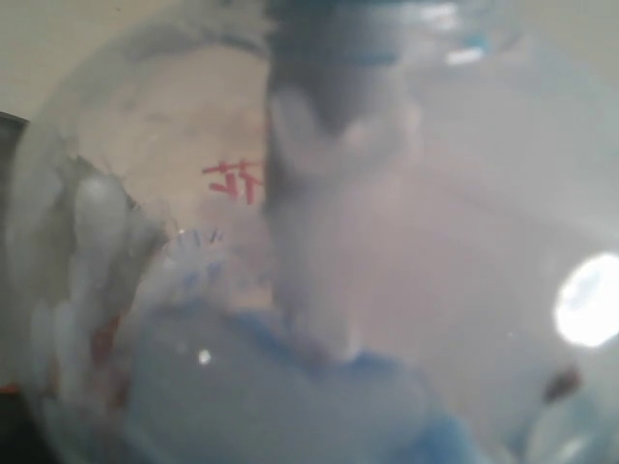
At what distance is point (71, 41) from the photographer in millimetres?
328

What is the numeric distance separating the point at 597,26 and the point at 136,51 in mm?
349

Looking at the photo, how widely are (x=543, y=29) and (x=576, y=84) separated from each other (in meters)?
0.055

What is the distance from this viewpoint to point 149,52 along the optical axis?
322 mm

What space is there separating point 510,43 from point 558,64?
0.041 meters

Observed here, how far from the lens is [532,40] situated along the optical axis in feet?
1.270

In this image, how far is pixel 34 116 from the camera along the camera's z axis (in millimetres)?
273

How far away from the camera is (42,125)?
0.266 m

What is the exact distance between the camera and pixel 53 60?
309 mm

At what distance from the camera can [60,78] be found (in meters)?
0.301

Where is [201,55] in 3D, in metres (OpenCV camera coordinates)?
(-0.073, -0.107, 0.328)

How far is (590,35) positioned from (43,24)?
410 millimetres

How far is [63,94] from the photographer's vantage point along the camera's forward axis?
11.30 inches

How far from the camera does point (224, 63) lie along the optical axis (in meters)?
0.328

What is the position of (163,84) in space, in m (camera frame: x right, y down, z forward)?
(-0.091, -0.080, 0.302)

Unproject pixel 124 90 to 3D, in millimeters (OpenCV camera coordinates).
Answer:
(-112, -74, 293)
